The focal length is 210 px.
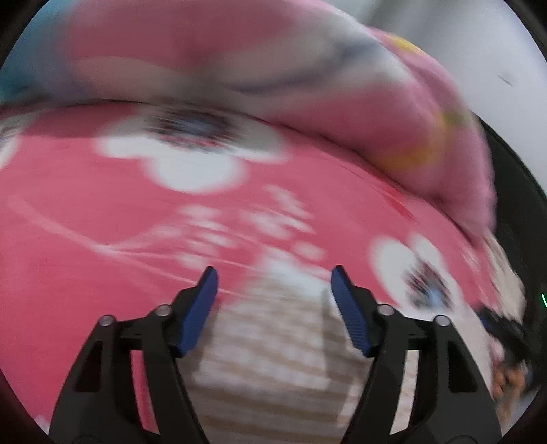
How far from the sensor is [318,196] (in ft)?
0.803

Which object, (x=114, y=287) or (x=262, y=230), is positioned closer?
(x=114, y=287)

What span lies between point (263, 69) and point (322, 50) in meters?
0.079

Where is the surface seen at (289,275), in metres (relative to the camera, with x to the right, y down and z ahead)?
(0.011, 0.046, 0.165)

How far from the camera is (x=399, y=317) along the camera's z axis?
66 mm

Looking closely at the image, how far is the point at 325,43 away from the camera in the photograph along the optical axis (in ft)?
0.615

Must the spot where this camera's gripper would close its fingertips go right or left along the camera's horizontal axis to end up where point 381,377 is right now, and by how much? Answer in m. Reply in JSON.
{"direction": "right", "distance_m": 0.031}

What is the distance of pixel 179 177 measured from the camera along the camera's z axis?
18.9cm

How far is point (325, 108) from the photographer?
26.7cm

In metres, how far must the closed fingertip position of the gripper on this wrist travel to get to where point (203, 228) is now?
0.073

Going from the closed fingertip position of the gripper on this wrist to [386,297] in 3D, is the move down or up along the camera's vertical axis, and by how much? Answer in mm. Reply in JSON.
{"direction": "down", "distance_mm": 49}

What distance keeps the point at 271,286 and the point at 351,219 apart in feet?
0.463

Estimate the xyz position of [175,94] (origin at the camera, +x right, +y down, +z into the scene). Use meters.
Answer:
(-0.141, -0.177, 0.238)

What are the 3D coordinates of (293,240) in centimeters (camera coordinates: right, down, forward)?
(1.7, 2.0, 19.2)

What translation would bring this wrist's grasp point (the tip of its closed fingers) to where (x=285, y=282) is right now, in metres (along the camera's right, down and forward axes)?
(0.008, 0.015, 0.028)

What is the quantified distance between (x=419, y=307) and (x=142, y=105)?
1.552ft

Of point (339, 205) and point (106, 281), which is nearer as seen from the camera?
point (106, 281)

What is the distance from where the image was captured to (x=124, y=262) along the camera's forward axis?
120 mm

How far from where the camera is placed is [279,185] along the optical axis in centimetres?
23.2

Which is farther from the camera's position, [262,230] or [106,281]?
[262,230]

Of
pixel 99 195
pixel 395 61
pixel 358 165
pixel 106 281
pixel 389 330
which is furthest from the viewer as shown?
pixel 358 165

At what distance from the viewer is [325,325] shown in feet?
0.447

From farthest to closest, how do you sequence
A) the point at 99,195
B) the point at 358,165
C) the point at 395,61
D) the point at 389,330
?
the point at 358,165 > the point at 395,61 > the point at 99,195 > the point at 389,330

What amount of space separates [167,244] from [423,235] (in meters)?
0.376

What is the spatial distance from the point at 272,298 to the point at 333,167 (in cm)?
22.3

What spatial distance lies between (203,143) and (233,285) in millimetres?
174

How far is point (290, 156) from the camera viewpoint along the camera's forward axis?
0.275 meters
